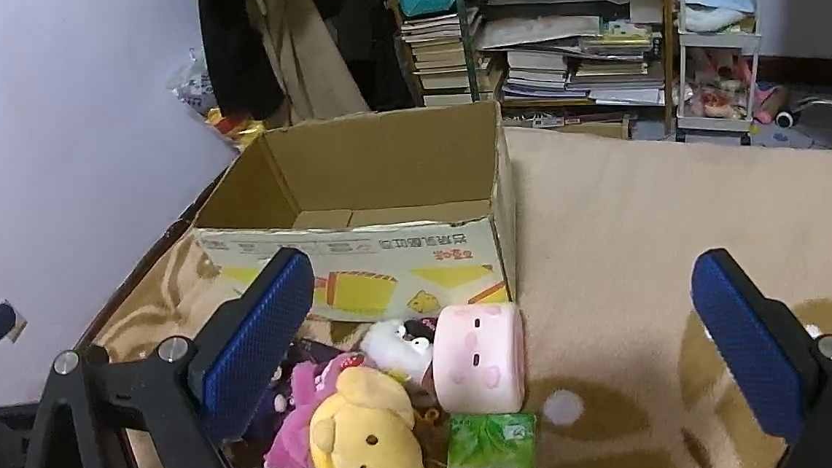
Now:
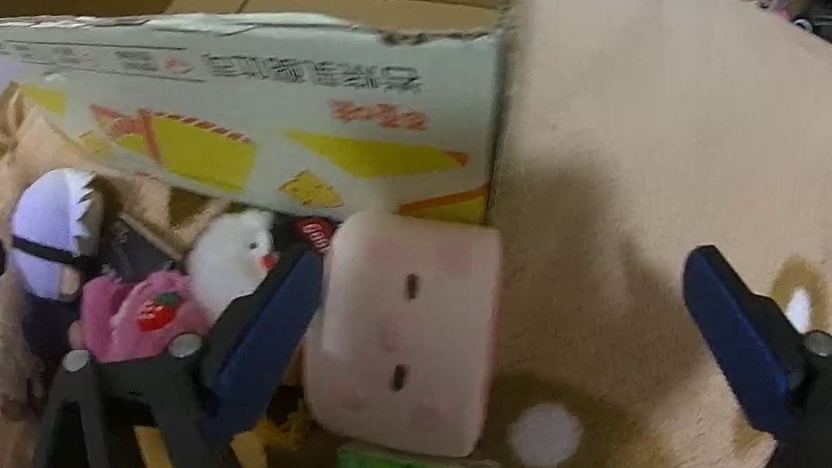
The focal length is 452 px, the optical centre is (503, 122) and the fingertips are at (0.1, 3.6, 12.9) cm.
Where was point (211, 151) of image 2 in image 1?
[371, 290]
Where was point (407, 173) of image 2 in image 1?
[469, 281]
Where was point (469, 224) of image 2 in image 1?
[500, 302]
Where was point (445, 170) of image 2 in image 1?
[484, 276]
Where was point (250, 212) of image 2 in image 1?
[390, 320]
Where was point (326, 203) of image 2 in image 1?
[431, 308]
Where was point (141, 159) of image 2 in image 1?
[318, 305]
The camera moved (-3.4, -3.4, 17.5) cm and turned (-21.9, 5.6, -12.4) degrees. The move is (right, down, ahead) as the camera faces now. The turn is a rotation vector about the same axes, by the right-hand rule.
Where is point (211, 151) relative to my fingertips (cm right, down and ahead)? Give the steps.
In image 1: (371, 290)
Lens distortion: too large to triangulate
Estimated depth ≈ 13.9 cm
Right of the camera ≈ -10.6 cm
Down from the camera ≈ 1.0 cm
From the fingertips = (right, down, depth) - fingertips = (-10.6, 1.0, 13.9) - (0.1, 3.6, 12.9) = (-10.7, -2.6, 1.0) cm
If I closed now, would that point be between the fingertips? no
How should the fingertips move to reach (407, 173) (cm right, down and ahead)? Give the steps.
In image 1: (469, 281)
Lens distortion: too large to triangulate
Estimated depth ≈ 13.8 cm
Right of the camera = (x - centre x) * depth / focal length = (407 - 503) * 13.8 / 452 = -2.9 cm
Down from the camera = (y - centre y) * depth / focal length = (173 - 122) * 13.8 / 452 = 1.6 cm
From the fingertips = (right, down, depth) - fingertips = (-2.9, 1.6, 13.8) - (0.1, 3.6, 12.9) = (-3.0, -2.0, 0.9) cm
If I closed now, would that point be between the fingertips? maybe
